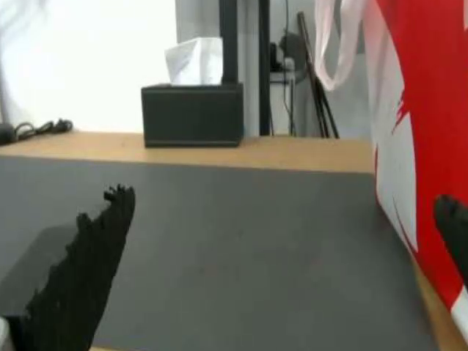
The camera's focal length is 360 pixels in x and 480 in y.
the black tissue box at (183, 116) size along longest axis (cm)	20.9
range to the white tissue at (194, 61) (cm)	76.7
